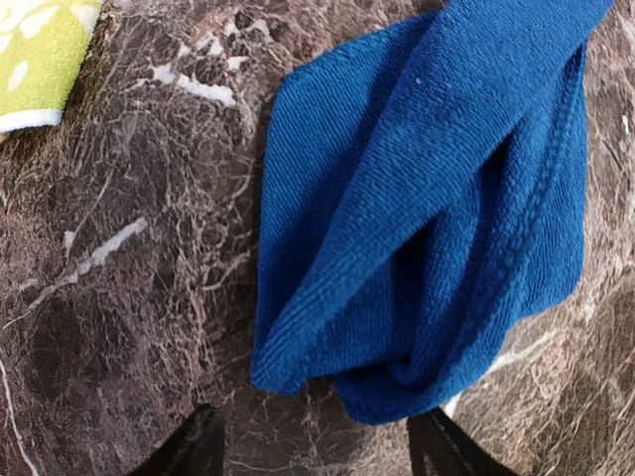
Considering only straight-line distance, is the blue towel near 427,159 more than 7 inches from the gripper's fingertips?
no
gripper left or right of the yellow-green patterned towel near 45,34?
right
In screen terms, is the blue towel near 427,159 up or down from the yellow-green patterned towel near 45,34?
down
